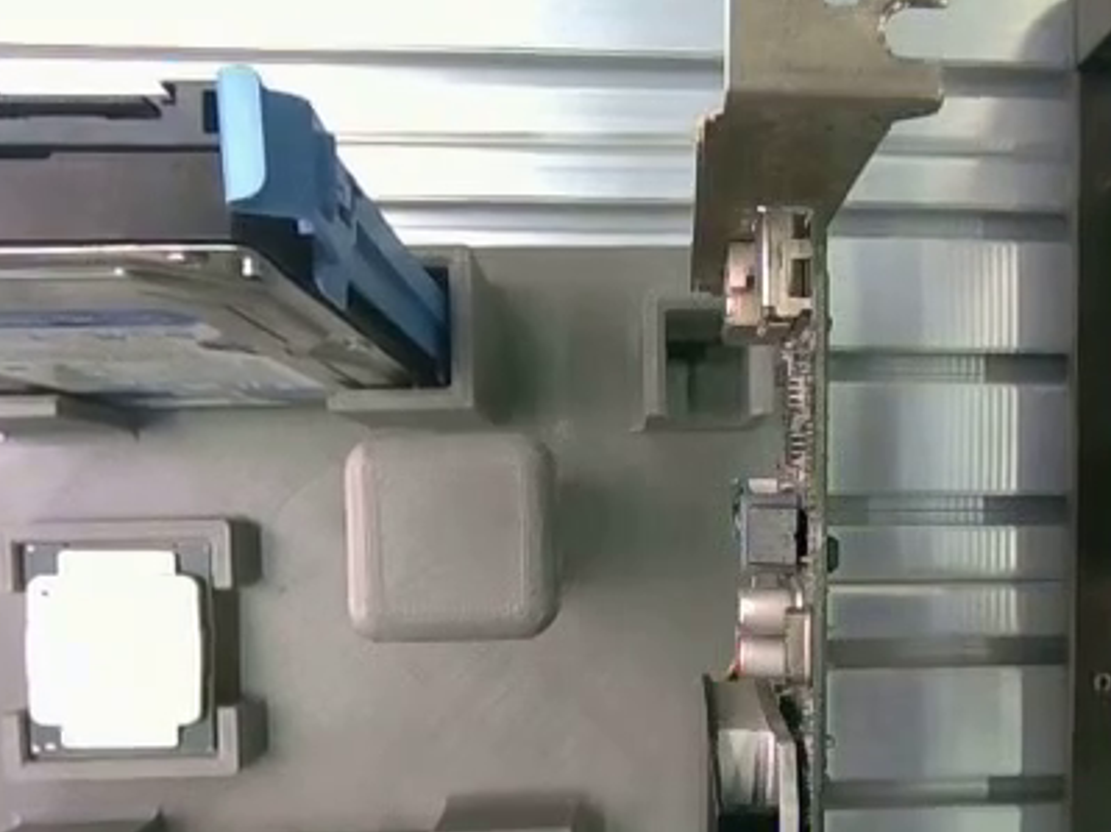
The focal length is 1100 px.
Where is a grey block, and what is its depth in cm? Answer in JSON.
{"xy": [449, 513], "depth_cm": 15.3}
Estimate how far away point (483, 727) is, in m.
0.295
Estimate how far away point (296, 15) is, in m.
0.291
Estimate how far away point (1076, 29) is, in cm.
29.1
